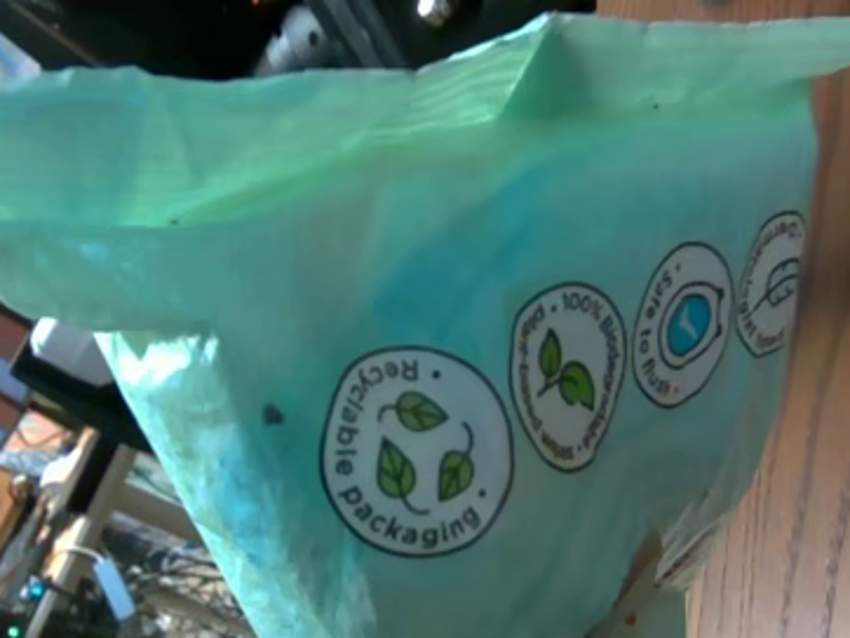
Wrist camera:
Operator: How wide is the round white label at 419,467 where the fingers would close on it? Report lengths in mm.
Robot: I'd put it at 18 millimetres.
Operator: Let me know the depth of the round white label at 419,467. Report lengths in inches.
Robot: I'd say 3 inches.
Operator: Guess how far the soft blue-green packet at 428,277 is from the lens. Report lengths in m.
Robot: The depth is 0.07 metres.
